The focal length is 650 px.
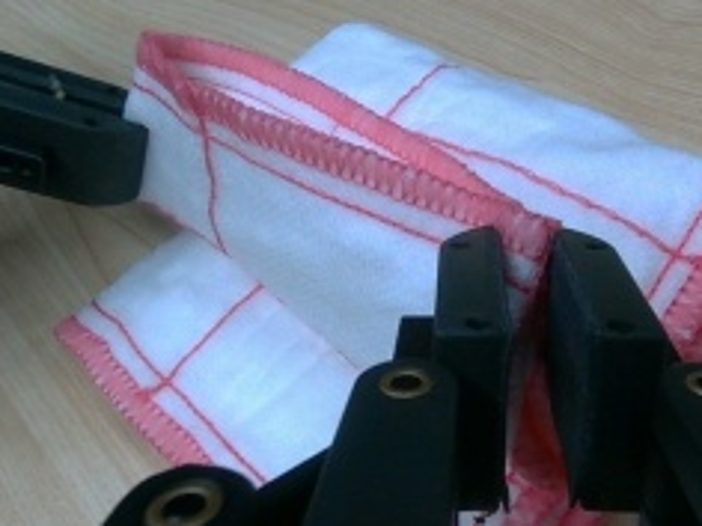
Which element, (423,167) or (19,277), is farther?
(19,277)

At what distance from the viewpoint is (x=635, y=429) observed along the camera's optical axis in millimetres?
71

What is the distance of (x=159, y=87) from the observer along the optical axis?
5.53 inches

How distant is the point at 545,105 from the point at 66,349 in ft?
0.484

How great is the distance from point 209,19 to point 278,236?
7.69 inches

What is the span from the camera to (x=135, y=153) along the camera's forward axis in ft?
0.505

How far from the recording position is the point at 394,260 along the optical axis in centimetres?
10.3

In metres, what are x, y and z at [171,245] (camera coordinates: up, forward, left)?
(0.005, 0.192, 0.049)

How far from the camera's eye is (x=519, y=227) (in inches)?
3.76

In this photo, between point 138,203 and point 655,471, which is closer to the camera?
point 655,471

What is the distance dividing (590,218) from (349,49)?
0.315 feet

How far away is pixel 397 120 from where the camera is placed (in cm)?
16.6

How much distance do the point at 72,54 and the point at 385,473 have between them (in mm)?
293

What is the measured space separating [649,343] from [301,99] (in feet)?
0.310

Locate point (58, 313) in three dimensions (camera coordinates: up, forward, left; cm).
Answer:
(-1.5, 20.6, 8.4)

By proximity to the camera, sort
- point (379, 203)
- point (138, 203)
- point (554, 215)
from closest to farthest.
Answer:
1. point (379, 203)
2. point (554, 215)
3. point (138, 203)

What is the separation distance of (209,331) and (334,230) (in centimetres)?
6.8

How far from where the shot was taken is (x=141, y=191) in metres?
0.169

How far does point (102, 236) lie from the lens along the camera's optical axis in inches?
8.73

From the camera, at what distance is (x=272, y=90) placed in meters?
0.145

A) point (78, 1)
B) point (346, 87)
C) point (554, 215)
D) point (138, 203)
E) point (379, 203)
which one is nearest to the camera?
point (379, 203)

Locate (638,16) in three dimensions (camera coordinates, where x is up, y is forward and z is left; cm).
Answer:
(8.7, 21.2, -10.0)

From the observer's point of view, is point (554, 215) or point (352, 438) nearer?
point (352, 438)
